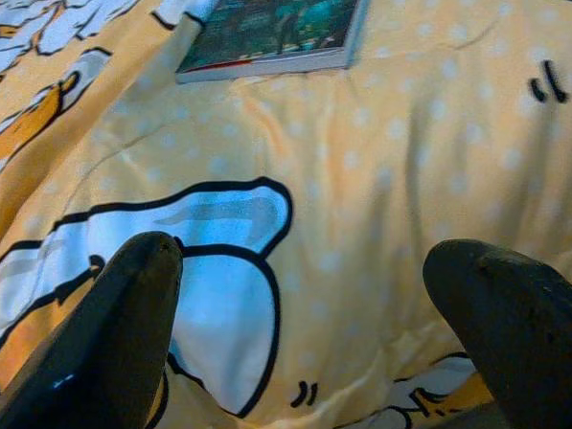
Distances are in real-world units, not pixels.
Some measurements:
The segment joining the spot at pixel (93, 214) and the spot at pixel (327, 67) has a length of 0.18 meters.
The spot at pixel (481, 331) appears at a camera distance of 0.08 meters.
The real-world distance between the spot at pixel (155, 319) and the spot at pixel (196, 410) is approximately 0.20 meters.
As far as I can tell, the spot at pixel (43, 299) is 0.24 meters from the camera.
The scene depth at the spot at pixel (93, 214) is 0.25 meters.
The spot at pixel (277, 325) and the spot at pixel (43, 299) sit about 0.15 meters from each other.
